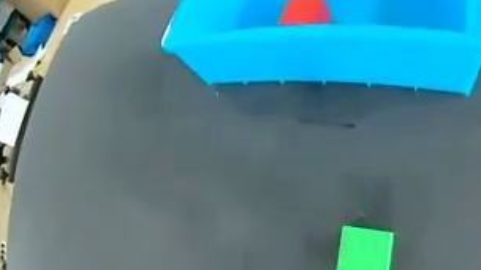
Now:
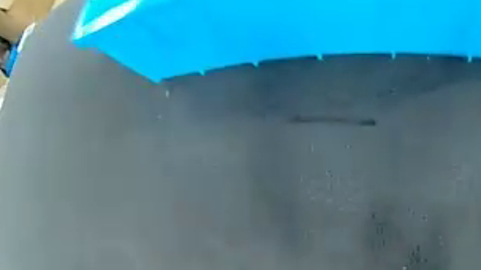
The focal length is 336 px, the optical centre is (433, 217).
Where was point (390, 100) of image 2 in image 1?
[364, 113]
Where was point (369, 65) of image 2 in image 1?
[353, 90]
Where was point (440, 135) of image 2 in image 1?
[392, 135]
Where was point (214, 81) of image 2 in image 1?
[251, 90]
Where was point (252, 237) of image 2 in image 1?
[269, 190]
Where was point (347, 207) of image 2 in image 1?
[331, 175]
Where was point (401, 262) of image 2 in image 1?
[360, 211]
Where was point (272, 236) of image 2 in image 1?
[283, 190]
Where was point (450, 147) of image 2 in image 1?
[397, 143]
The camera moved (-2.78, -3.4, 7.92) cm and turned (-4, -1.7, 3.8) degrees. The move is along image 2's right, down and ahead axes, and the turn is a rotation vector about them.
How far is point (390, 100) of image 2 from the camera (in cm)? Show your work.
In image 1: (364, 113)
Lens distortion: too large to triangulate
Depth by eye ≈ 13.5 cm
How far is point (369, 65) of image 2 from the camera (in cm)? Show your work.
In image 1: (353, 90)
Lens distortion: too large to triangulate
Depth by eye ≈ 13.5 cm
